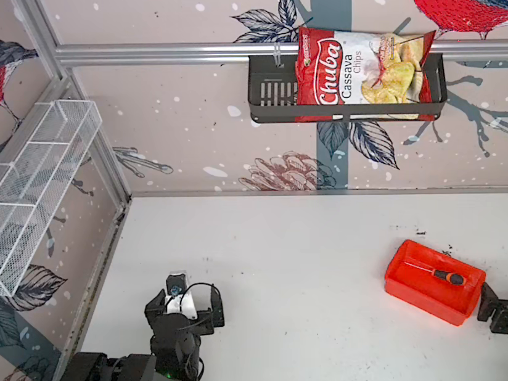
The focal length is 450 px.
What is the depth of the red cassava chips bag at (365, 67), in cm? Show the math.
True span ≈ 13.4 cm
Opposite edges: (365, 31), (365, 103)
Span in the image = 103 - 31 = 72 px
Depth = focal length * true span / span in the image = 450 * 13.4 / 72 = 83.8 cm
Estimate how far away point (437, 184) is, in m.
1.27
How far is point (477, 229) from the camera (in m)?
1.18
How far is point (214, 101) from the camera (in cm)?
106.2
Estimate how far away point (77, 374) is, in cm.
50.7
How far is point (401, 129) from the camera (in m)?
1.14
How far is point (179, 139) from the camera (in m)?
1.14
